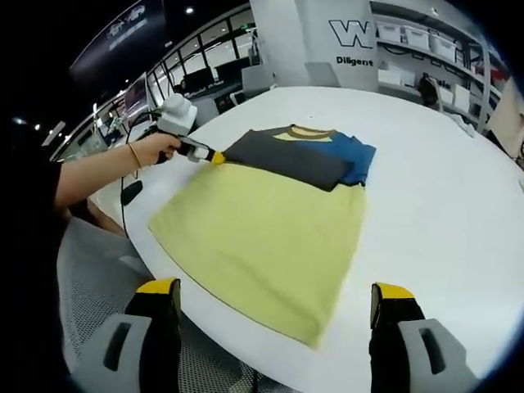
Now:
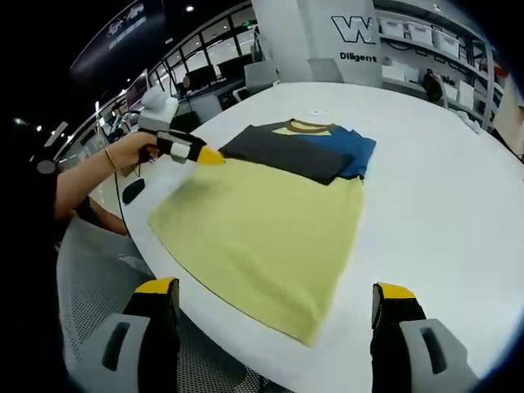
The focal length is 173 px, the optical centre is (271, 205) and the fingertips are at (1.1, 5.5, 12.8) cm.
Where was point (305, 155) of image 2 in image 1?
[307, 162]
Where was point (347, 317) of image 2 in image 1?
[351, 321]
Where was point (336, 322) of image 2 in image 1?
[340, 326]
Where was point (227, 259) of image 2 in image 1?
[227, 263]
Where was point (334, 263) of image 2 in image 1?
[336, 268]
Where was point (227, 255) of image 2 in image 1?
[227, 258]
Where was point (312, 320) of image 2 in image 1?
[316, 324]
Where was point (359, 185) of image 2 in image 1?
[360, 192]
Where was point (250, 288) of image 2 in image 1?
[251, 291]
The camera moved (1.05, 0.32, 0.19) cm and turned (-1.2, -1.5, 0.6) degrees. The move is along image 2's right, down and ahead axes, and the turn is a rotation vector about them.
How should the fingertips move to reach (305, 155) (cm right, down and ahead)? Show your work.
Same point in image 1: (307, 162)
Lens distortion: small
Corrected for the turn = (307, 162) rotated by (1.2, 1.5, -0.6) degrees = (311, 157)
Parallax in x = 311 − 305 = 6 px, too small to triangulate
Estimated depth ≈ 32.0 cm
Right of the camera ≈ 6.6 cm
Down from the camera ≈ -9.5 cm
From the fingertips = (right, down, depth) − fingertips = (6.6, -9.5, 32.0) − (1.1, 5.5, 12.8) = (5.5, -15.0, 19.2) cm
Is that point where the fingertips would close? no
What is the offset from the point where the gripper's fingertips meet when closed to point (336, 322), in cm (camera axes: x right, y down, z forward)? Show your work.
Same point in image 1: (340, 326)
Lens distortion: too large to triangulate
Estimated depth ≈ 13.8 cm
Right of the camera ≈ 6.7 cm
Down from the camera ≈ 12.0 cm
From the fingertips = (right, down, depth) − fingertips = (6.7, 12.0, 13.8) − (1.1, 5.5, 12.8) = (5.6, 6.5, 1.0) cm
Is that point where the fingertips would close? no
